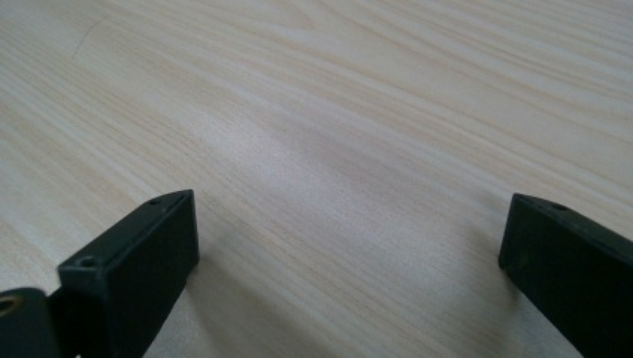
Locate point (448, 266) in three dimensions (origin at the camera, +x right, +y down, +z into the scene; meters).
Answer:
(0.040, 0.027, 0.098)

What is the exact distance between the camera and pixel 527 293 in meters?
0.077

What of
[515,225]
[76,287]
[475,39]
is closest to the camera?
[76,287]

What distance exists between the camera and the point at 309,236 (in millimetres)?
103

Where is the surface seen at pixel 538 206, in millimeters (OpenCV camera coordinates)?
(50, 6, 73)

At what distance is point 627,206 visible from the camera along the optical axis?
0.350ft

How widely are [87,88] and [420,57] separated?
138mm

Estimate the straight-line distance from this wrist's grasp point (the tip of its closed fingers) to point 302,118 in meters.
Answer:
0.034

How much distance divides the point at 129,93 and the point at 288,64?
6.5 cm

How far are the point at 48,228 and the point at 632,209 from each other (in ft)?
0.625

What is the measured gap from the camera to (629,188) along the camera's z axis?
0.110 m

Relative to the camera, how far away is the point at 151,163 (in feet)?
0.377

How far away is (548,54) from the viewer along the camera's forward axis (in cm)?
13.9

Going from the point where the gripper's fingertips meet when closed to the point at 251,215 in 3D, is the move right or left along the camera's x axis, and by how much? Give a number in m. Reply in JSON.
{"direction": "left", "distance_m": 0.030}

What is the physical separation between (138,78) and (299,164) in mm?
79

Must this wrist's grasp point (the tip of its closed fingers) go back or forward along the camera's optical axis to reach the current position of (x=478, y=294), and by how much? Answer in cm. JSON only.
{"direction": "back", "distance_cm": 1.8}

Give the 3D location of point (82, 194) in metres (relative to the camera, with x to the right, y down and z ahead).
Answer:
(-0.079, 0.005, 0.109)

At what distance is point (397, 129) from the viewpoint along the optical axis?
12.1 cm

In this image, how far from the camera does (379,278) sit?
0.318 ft

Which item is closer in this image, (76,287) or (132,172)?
(76,287)

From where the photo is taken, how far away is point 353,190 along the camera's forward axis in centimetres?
11.0

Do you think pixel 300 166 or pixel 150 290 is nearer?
pixel 150 290

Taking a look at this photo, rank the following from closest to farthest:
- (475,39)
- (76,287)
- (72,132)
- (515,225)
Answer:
(76,287) < (515,225) < (72,132) < (475,39)

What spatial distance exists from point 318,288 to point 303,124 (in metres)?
0.059

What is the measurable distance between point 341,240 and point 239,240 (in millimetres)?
32

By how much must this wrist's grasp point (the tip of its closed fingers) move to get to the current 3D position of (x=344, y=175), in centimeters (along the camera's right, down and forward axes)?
(0.1, -0.8, 0.0)
